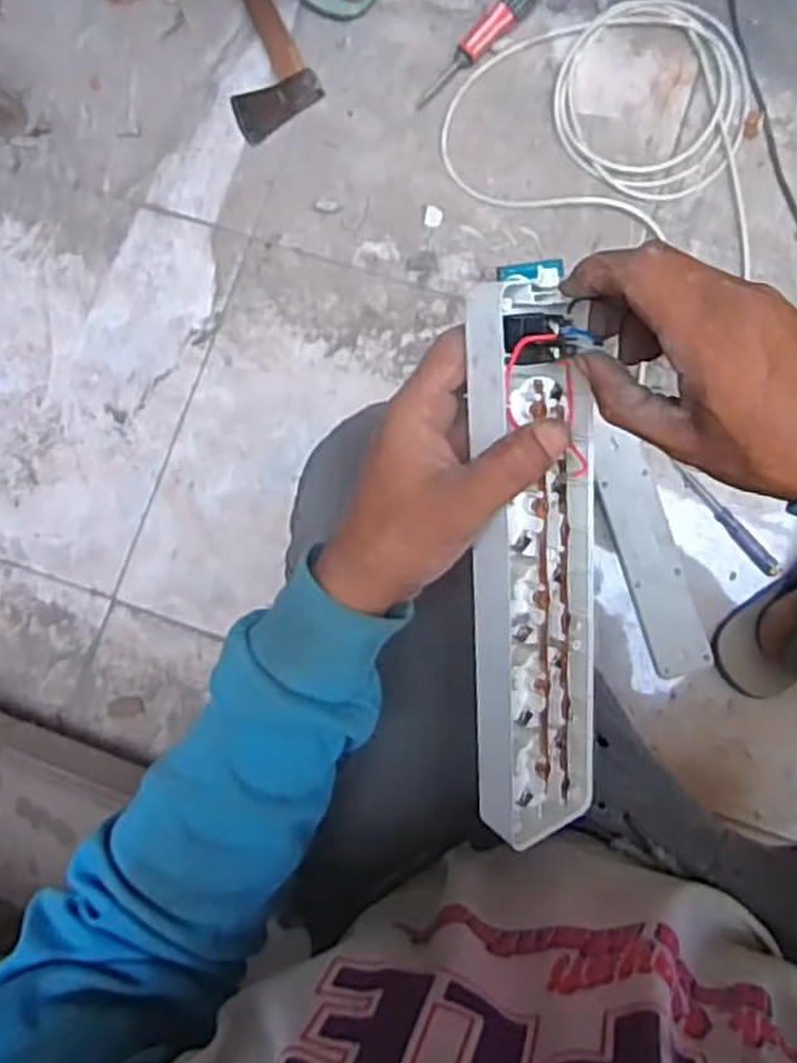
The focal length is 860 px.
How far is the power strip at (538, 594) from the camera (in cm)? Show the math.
Edges: (530, 270), (530, 848)
Real span ≈ 27.4 cm
Span in the image = 848 − 270 = 578 px
Distance from the camera = focal length × real span / span in the image = 860 × 27.4 / 578 = 40.8 cm
